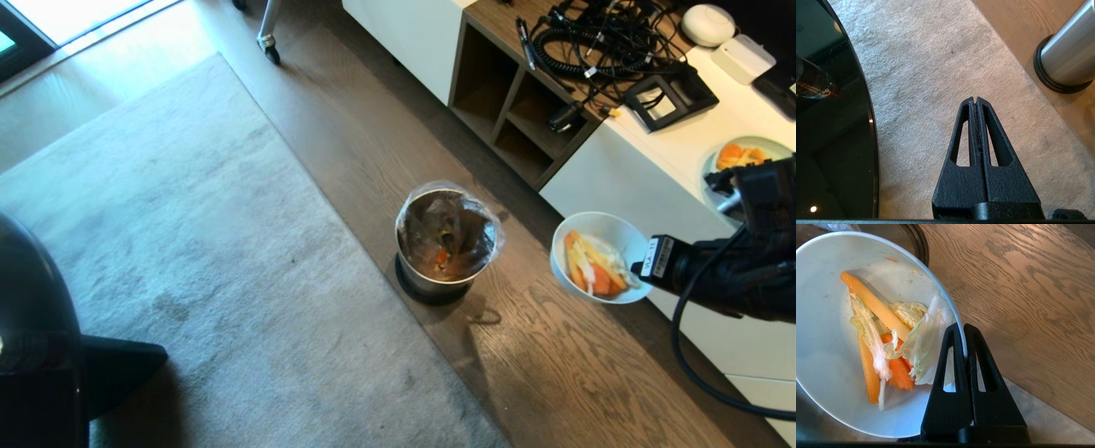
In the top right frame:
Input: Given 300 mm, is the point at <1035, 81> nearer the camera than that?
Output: No
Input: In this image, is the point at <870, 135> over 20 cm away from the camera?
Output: Yes
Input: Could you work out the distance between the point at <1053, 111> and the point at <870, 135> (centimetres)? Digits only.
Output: 64.4
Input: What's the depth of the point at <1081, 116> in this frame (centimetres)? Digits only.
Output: 68.6
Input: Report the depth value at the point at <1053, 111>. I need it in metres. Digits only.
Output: 0.691
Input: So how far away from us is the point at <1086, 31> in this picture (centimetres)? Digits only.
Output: 46.8
